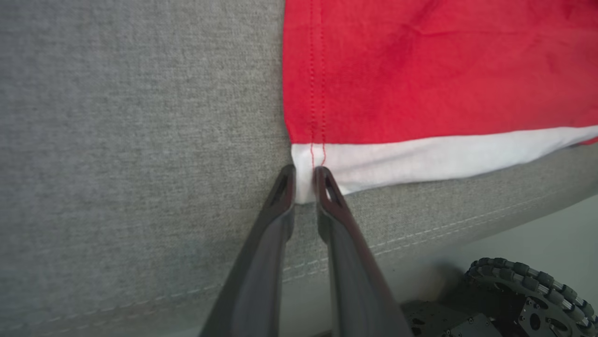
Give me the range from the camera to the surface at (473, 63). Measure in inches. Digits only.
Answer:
5.0
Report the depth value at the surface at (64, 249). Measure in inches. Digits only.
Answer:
2.7
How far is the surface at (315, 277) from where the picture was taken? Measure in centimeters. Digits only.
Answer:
10.2
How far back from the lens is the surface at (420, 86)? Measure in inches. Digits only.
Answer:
4.6
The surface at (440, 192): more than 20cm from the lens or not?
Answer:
no
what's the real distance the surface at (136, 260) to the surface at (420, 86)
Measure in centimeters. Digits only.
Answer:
14.5
